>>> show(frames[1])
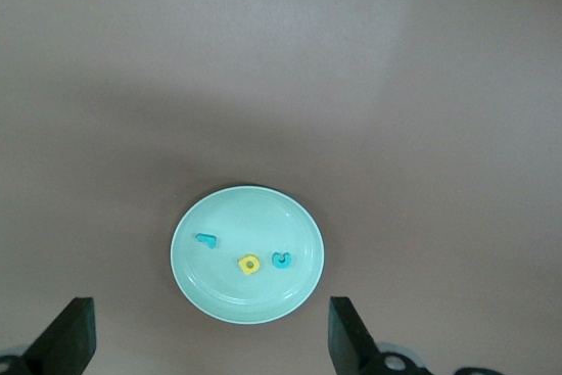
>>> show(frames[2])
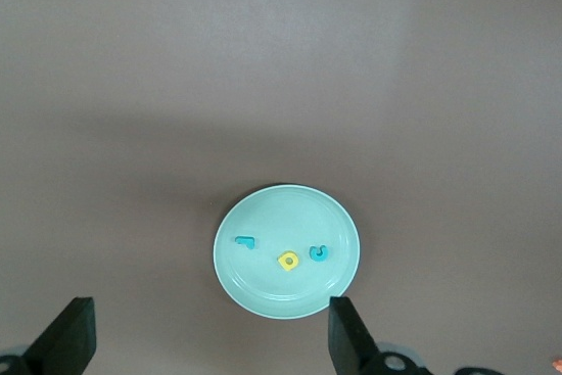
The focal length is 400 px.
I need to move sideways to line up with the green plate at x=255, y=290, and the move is 3 cm to the right.
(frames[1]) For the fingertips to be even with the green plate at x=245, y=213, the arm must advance 35 cm.
